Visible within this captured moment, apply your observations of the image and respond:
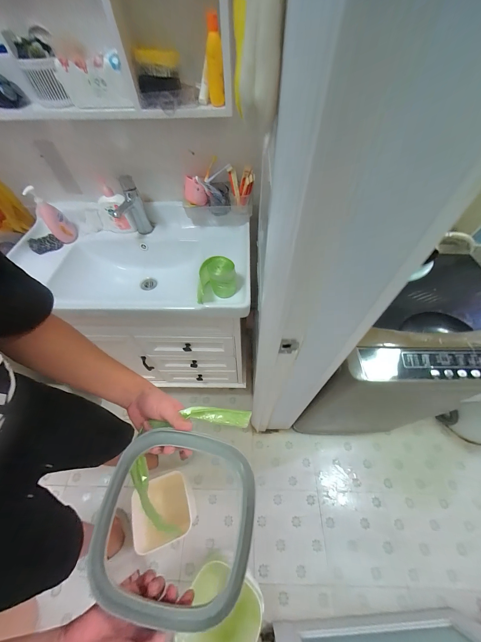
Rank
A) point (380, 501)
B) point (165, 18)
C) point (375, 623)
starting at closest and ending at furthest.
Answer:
point (165, 18) < point (375, 623) < point (380, 501)

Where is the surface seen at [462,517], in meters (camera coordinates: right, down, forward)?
(0.940, 0.829, 0.976)

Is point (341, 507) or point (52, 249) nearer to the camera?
point (52, 249)

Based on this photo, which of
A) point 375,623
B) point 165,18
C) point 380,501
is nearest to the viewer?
point 165,18

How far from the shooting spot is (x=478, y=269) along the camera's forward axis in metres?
0.916

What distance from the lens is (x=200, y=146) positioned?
0.677m

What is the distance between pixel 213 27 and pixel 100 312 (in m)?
0.677

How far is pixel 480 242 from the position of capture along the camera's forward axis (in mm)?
859

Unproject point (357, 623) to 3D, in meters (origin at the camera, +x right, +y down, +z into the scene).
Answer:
(0.402, 1.041, 0.794)

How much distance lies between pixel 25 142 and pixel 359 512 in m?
1.844

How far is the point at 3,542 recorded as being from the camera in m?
0.580

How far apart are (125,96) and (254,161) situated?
338 millimetres

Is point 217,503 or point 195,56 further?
point 217,503

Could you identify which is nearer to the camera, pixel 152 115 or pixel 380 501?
pixel 152 115

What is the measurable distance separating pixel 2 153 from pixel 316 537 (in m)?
1.798

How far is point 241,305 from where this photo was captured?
0.620 metres

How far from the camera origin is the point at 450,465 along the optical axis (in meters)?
1.098

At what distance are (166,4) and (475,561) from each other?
77.13 inches

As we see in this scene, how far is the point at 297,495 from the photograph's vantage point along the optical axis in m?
1.044

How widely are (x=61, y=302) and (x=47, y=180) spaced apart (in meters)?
0.469

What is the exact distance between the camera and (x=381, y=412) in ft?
2.814

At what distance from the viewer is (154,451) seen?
358mm

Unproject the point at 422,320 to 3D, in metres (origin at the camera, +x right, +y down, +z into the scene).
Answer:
(0.476, 0.000, 0.605)
